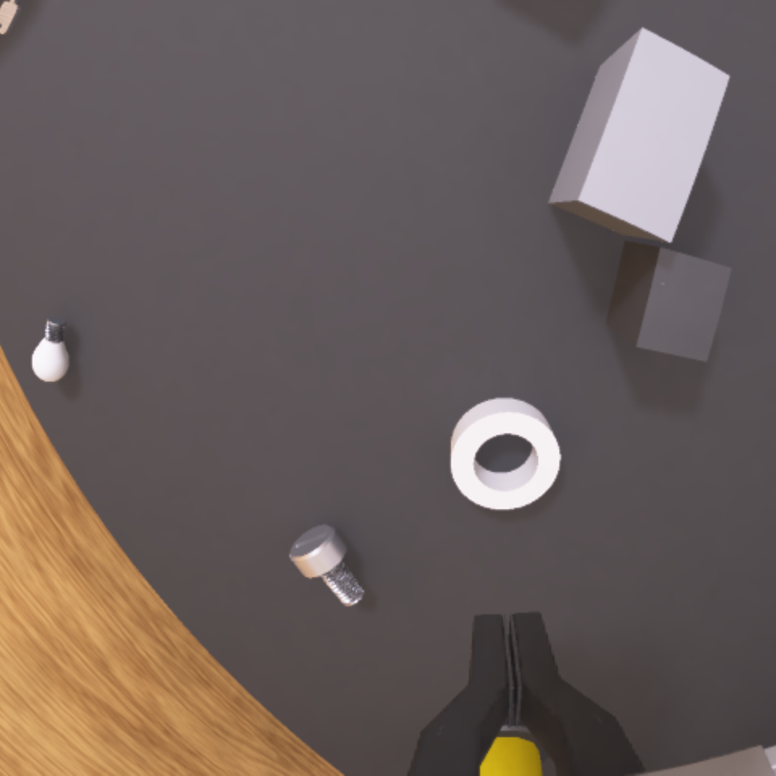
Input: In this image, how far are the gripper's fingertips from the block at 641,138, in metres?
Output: 0.172
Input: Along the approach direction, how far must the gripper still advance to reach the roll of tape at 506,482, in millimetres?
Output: 124
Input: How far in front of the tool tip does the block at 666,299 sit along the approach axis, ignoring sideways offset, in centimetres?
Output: 9.0
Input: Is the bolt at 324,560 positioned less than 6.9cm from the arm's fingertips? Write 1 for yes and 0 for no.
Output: 0
